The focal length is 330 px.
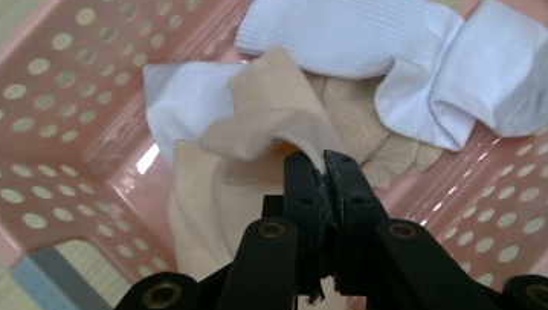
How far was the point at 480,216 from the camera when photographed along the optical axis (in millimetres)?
162

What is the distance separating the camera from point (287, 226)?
7.4 centimetres

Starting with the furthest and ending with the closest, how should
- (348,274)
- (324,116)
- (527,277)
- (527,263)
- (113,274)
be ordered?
(113,274) → (324,116) → (527,263) → (348,274) → (527,277)

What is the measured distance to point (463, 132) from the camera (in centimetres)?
18.3

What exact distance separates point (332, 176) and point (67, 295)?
0.109 meters

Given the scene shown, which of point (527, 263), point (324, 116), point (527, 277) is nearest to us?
point (527, 277)

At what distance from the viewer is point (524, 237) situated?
12.5 cm

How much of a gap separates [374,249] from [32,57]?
0.516 ft

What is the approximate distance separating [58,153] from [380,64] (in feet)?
0.609

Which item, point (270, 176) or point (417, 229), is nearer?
point (417, 229)

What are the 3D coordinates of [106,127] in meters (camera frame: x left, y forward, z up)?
(0.104, 0.208, 0.017)

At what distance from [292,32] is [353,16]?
37 mm

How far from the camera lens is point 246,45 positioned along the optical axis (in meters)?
0.198

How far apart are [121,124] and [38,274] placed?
0.106 metres

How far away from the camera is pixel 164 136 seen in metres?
0.194

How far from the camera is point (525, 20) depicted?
0.635 ft

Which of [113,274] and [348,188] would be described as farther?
[113,274]

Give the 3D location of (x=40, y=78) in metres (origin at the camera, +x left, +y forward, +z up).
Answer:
(0.106, 0.154, 0.035)

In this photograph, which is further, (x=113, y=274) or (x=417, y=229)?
(x=113, y=274)

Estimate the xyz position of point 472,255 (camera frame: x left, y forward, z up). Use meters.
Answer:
(-0.089, 0.143, -0.045)

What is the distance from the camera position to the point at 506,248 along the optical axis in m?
0.129

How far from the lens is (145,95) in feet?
0.649

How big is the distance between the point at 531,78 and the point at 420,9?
7.7 centimetres
